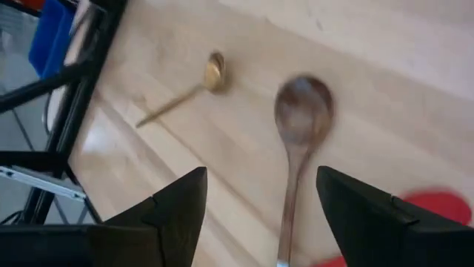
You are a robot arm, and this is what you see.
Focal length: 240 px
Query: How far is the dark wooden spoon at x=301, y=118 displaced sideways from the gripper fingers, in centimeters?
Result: The lateral offset of the dark wooden spoon at x=301, y=118 from the gripper fingertips is 4.9 cm to the right.
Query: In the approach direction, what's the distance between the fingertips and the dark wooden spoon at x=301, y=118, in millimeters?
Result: The gripper's remaining advance to be level with the dark wooden spoon at x=301, y=118 is 122 mm.
